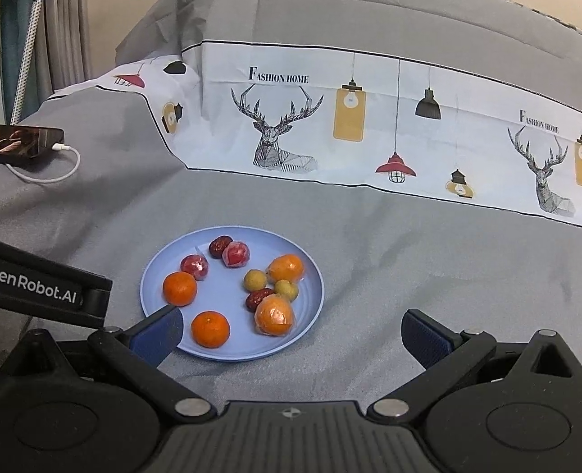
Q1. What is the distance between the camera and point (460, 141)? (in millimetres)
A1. around 643 millimetres

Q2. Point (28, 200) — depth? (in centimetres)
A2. around 28 centimetres

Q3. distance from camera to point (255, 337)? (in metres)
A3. around 0.33 metres

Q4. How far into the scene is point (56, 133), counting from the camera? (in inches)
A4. around 13 inches

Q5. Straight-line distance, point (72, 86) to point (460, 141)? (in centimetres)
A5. around 80 centimetres

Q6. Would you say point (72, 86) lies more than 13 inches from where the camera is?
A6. yes

